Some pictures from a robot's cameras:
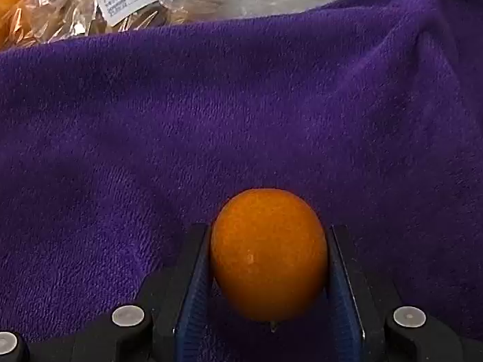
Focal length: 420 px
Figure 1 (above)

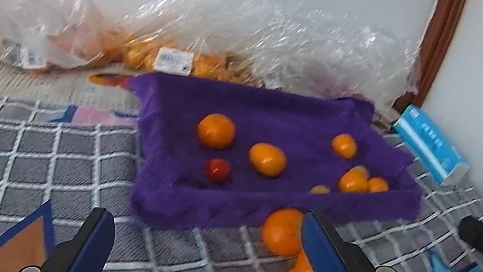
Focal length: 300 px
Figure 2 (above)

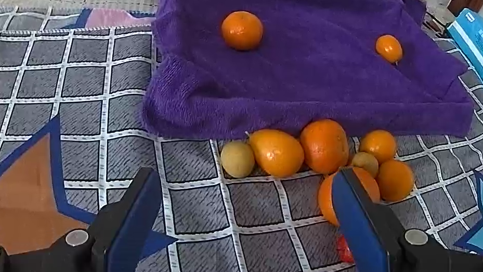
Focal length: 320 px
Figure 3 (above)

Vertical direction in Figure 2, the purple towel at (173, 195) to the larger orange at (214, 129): up.
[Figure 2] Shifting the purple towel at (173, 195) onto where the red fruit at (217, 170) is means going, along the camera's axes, 0.034 m to the right, 0.012 m up and 0.056 m forward.
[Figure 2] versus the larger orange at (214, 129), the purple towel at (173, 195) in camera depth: closer
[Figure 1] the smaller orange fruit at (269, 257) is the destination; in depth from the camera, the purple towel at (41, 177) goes closer
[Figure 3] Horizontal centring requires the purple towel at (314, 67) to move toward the left.
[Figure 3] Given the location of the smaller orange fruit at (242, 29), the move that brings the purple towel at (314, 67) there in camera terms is 0.073 m to the left, 0.033 m up and 0.027 m back.
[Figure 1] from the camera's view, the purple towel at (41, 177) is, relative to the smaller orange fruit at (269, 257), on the left.
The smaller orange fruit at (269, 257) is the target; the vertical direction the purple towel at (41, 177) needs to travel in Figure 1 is down.
